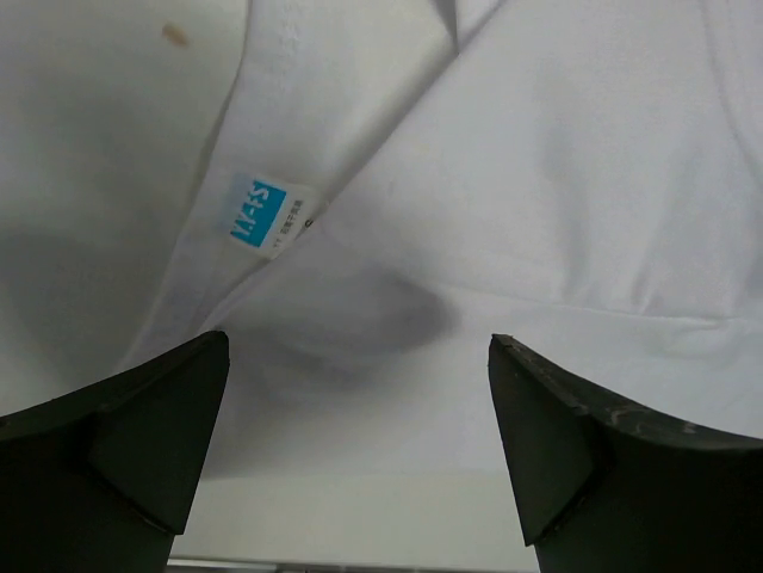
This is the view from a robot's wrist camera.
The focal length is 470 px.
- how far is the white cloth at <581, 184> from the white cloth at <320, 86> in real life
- 3.8 inches
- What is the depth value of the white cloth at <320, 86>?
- 5.0 inches
